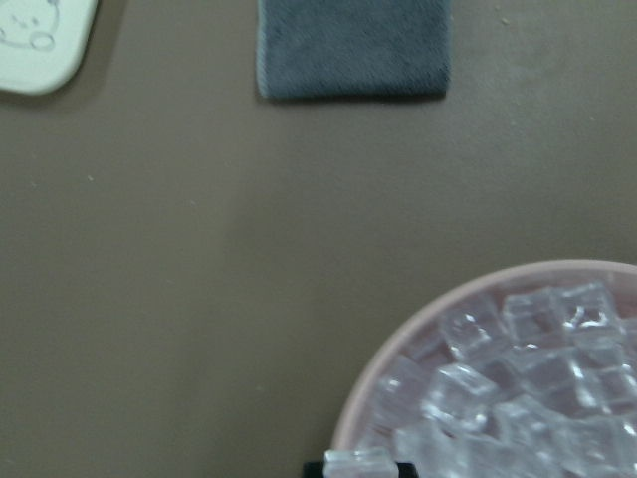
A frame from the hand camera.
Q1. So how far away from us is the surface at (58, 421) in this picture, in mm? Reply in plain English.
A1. Depth: 295 millimetres.

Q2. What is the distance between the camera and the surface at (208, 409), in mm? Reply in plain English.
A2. Estimated at 285 millimetres.

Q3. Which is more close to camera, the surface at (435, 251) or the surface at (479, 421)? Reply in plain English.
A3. Should be the surface at (479, 421).

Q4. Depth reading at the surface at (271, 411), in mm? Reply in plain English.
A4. 281 millimetres or so.

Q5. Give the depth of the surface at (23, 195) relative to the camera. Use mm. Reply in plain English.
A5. I'd estimate 320 millimetres.

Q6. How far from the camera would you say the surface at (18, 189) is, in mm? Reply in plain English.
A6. 321 millimetres, roughly.

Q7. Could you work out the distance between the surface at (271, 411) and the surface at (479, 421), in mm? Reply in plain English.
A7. It comes to 128 millimetres.

